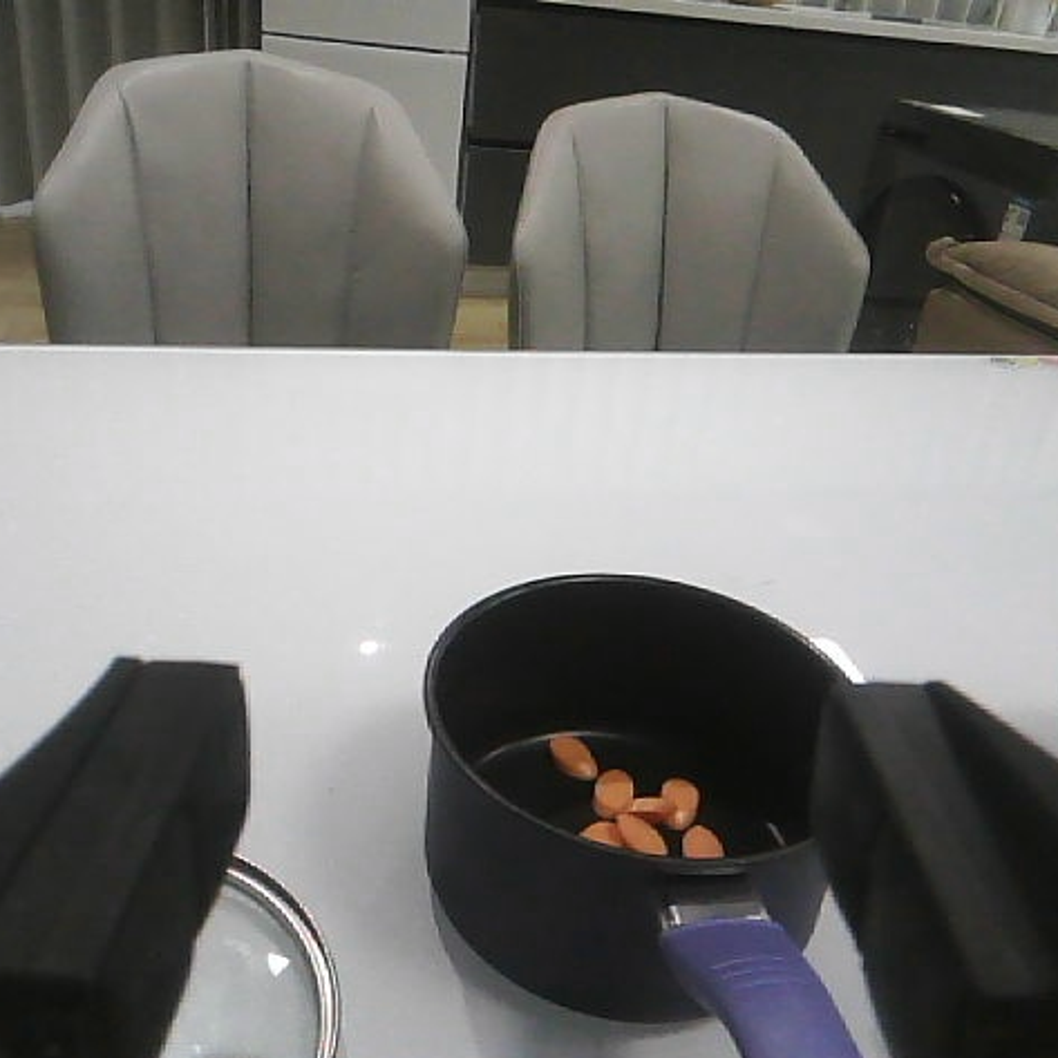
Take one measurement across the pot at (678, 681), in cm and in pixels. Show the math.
Actual size ~ 17.2 cm
Opposite edges: (622, 575), (647, 1021)
Size in the image = sqrt((647 - 622)**2 + (1021 - 575)**2) = 447 px
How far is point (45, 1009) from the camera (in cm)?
7.1
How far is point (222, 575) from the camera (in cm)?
60.4
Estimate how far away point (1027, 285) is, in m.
1.721
